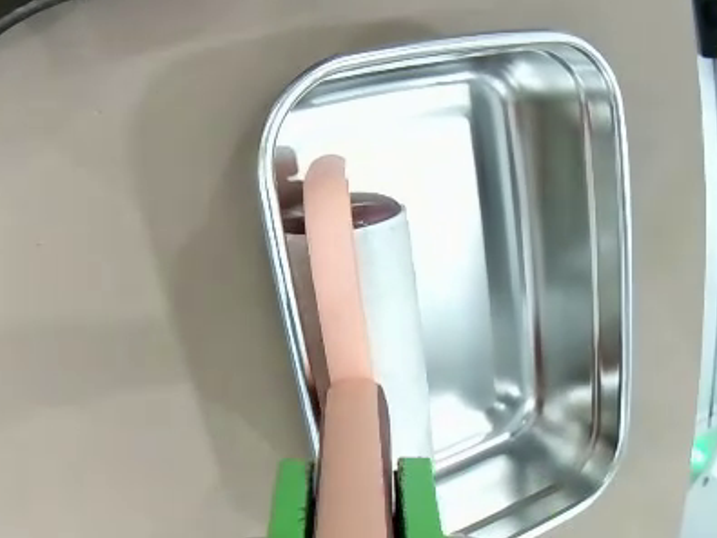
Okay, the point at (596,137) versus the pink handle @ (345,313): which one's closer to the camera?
the pink handle @ (345,313)
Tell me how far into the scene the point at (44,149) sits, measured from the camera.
about 19.3 cm
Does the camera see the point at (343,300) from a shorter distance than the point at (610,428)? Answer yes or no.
yes
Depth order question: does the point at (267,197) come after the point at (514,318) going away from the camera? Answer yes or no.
no
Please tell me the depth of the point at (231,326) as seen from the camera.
about 23.2 cm
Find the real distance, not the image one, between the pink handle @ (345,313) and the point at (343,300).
about 0.3 cm
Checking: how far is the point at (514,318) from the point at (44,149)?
about 19.7 cm
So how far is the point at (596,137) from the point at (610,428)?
about 11.6 cm
